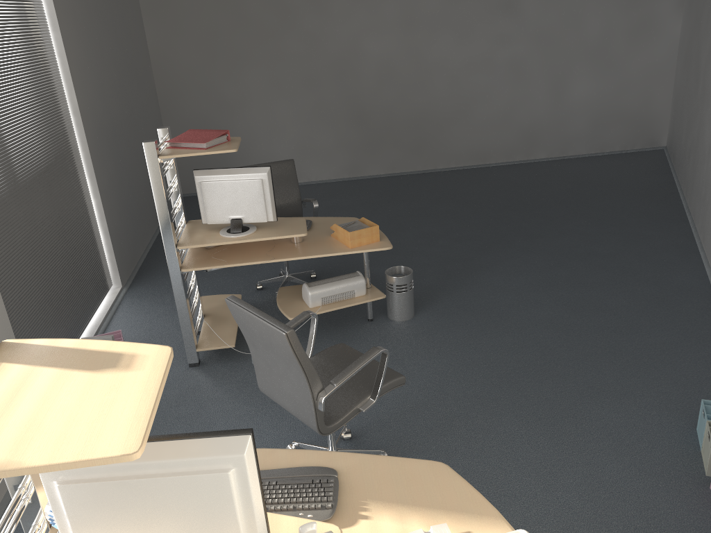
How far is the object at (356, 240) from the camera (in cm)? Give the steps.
Opposite edges: (331, 237), (379, 234)
Real span ≈ 33.3 cm
Apparent span = √((379 − 331)² + (237 − 234)²) = 48 px
Focal length ≈ 620 px
Depth = focal length × real span / apparent span = 620 × 33.3 / 48 = 430.1 cm
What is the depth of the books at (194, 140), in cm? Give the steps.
Opposite edges: (167, 140), (230, 140)
Real span ≈ 39.7 cm
Apparent span = 230 − 167 = 63 px
Depth = focal length × real span / apparent span = 620 × 39.7 / 63 = 390.7 cm
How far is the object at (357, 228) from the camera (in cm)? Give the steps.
Opposite edges: (331, 228), (379, 230)
Real span ≈ 33.4 cm
Apparent span = √((379 − 331)² + (230 − 228)²) = 48 px
Depth = focal length × real span / apparent span = 620 × 33.4 / 48 = 431.4 cm
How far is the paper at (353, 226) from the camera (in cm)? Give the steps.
Opposite edges: (338, 225), (368, 226)
Real span ≈ 20.3 cm
Apparent span = √((368 − 338)² + (226 − 225)²) = 30 px
Depth = focal length × real span / apparent span = 620 × 20.3 / 30 = 419.5 cm
